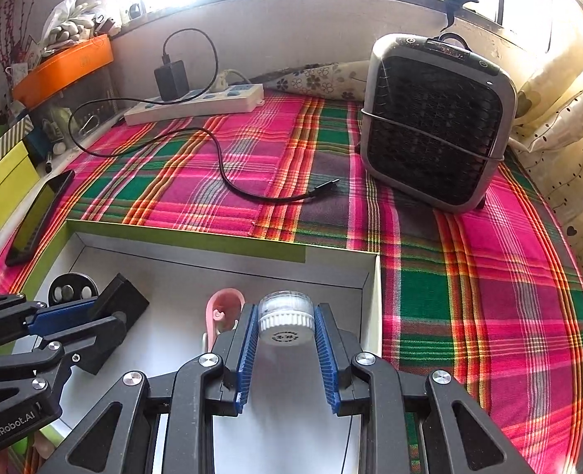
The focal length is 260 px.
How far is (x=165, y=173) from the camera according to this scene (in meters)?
0.239

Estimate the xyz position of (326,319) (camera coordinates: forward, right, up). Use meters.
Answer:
(0.103, 0.015, -0.035)

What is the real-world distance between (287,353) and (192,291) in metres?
0.071

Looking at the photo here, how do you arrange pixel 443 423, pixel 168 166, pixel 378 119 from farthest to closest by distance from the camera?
1. pixel 168 166
2. pixel 378 119
3. pixel 443 423

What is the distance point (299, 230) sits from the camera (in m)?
0.180

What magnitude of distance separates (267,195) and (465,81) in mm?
176

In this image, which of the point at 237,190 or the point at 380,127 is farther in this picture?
the point at 237,190

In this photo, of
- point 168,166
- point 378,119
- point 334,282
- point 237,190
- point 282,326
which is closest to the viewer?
point 282,326

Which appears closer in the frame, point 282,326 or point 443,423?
point 443,423

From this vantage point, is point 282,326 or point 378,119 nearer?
point 282,326

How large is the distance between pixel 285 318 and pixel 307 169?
0.158m

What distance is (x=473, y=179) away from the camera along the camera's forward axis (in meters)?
0.150

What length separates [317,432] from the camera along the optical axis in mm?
96

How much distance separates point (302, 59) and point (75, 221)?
416 millimetres

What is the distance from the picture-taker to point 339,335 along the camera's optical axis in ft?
0.300

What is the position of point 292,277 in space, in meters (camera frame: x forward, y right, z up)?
(0.148, 0.001, -0.024)

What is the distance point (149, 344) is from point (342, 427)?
117 millimetres

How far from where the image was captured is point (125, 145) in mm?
311

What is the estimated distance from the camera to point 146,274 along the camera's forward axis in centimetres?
15.7

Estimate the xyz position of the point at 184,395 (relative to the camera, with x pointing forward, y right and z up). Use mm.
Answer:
(58, -30, -45)

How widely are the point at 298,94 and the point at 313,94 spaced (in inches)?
1.16

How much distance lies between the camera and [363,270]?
13.2 cm

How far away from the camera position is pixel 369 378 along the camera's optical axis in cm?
6.9
